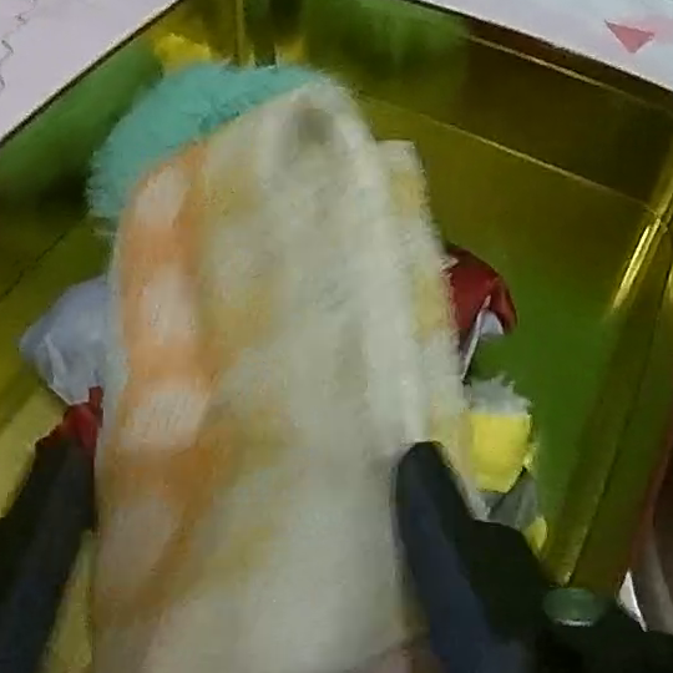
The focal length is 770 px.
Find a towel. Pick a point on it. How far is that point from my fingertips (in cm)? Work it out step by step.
Where the fingertips would meet: at (244, 460), depth ≈ 12.9 cm
Towel: at (282, 327), depth ≈ 12.9 cm
Ahead = object depth - fingertip depth = 12.9 - 12.9 = 0.0 cm
Right of the fingertips ≈ 0.6 cm
Down from the fingertips ≈ -2.4 cm
Distance = √(ahead² + right² + down²) = √(0.0² + 0.6² + (-2.4)²) = 2.5 cm
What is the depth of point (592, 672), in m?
0.065
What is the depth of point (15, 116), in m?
0.279
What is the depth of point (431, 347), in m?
0.129
